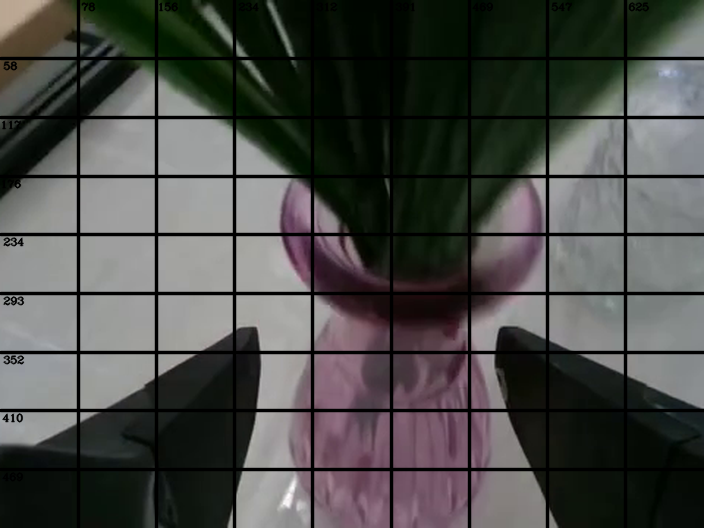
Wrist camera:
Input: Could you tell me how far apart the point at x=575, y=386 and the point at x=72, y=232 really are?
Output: 288 millimeters.
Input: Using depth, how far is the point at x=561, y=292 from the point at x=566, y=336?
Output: 24 millimeters.
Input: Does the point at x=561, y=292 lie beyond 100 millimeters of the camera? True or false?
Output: True.
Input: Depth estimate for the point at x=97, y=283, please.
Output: 256 millimeters.
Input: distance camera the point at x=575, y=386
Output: 77 millimeters.
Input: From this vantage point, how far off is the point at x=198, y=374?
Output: 79 millimeters.
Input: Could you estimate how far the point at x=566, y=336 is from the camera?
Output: 224 millimeters.
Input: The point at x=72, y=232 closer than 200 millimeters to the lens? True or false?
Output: False.
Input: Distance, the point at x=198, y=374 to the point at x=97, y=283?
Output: 211 millimeters.
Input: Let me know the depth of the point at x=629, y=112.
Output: 169 millimeters.
